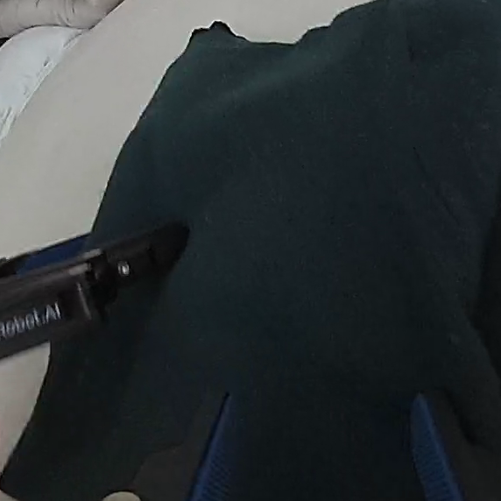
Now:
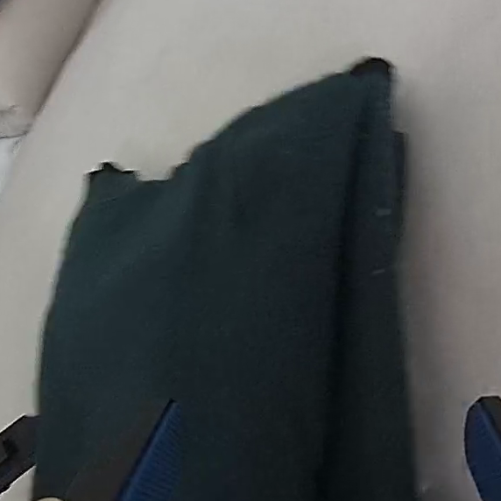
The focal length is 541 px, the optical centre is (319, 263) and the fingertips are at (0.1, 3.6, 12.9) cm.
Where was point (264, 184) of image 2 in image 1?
[444, 29]
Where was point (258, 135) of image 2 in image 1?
out of view
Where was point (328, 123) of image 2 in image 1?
out of view
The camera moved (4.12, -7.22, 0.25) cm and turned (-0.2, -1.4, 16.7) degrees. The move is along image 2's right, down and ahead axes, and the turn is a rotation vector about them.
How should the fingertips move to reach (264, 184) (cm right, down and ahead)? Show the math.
Same point in image 1: (444, 29)
Lens distortion: too large to triangulate
Depth by eye ≈ 18.3 cm
Right of the camera = (x - centre x) × depth / focal length = (264 - 319) × 18.3 / 541 = -1.9 cm
Down from the camera = (y - centre y) × depth / focal length = (184 - 263) × 18.3 / 541 = -2.7 cm
From the fingertips = (right, down, depth) - fingertips = (-1.9, -2.7, 18.3) - (0.1, 3.6, 12.9) = (-2.0, -6.3, 5.4) cm
Between the fingers? no
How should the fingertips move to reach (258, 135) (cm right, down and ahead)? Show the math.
Same point in image 1: out of view, so can't triangulate
Depth by eye ≈ 19.9 cm
Right of the camera = (x - centre x) × depth / focal length = (258 - 319) × 19.9 / 541 = -2.2 cm
Down from the camera = (y - centre y) × depth / focal length = (135 - 263) × 19.9 / 541 = -4.7 cm
From the fingertips = (right, down, depth) - fingertips = (-2.2, -4.7, 19.9) - (0.1, 3.6, 12.9) = (-2.3, -8.3, 7.0) cm
Between the fingers? no
